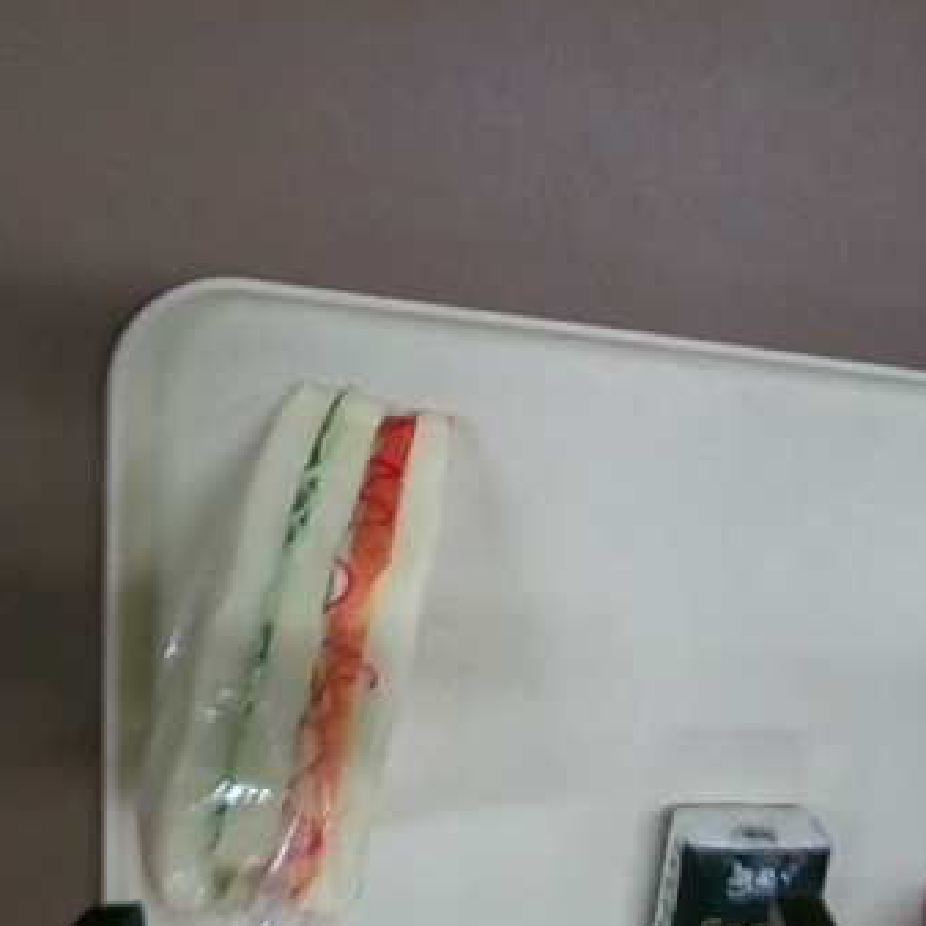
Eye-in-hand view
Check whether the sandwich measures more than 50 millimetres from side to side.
Yes.
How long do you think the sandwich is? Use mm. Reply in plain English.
At its longest, the sandwich measures roughly 161 millimetres.
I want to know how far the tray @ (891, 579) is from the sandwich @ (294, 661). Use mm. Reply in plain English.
distance from the tray to the sandwich is roughly 201 millimetres
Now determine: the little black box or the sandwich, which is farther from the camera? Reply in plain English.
Of the pair the little black box and the sandwich, the one farther out is the little black box.
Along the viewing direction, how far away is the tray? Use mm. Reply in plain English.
The tray sits 369 millimetres from the camera.
